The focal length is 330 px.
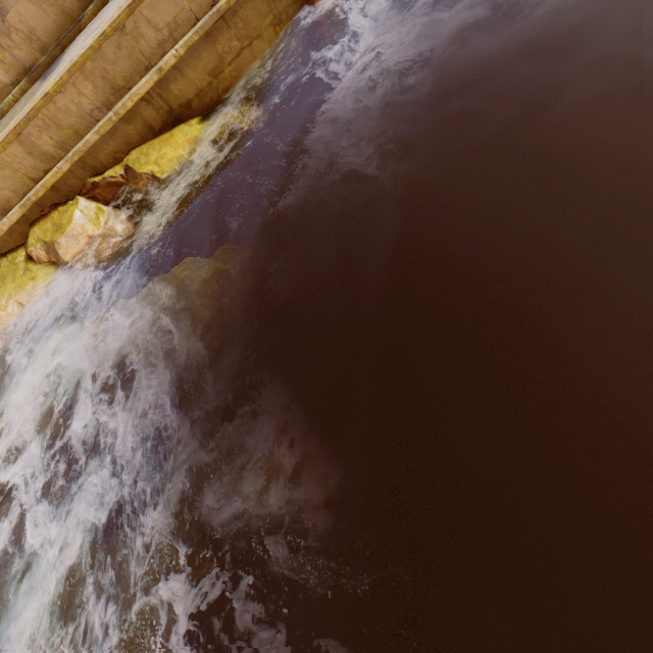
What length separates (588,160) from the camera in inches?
123

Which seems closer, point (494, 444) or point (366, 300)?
point (494, 444)

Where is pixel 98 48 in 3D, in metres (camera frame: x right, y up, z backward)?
(-3.28, 4.01, -4.70)

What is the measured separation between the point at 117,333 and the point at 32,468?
209cm

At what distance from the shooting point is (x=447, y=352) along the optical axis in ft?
9.89

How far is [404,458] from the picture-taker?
2818mm

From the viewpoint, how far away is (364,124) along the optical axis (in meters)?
4.97

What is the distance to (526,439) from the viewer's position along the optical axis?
2475 millimetres

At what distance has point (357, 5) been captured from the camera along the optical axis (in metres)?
5.50

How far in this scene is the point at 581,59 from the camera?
3625mm

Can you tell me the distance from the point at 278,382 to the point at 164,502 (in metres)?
1.64

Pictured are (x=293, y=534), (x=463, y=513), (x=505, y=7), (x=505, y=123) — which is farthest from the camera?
(x=505, y=7)

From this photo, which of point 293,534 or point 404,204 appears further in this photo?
point 404,204

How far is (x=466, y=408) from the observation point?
2750mm

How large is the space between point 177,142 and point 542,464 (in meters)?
6.72

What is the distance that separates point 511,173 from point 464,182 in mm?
462

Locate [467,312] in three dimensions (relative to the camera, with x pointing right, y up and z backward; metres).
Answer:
(1.33, 0.13, -3.07)

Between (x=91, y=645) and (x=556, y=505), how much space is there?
4071 millimetres

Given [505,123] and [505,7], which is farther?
[505,7]

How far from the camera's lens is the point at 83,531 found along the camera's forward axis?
12.2 feet

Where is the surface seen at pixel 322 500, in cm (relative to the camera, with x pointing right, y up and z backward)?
(-3, -158, -297)

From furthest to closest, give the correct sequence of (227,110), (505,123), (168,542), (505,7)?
(227,110)
(505,7)
(505,123)
(168,542)

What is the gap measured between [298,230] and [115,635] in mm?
4675
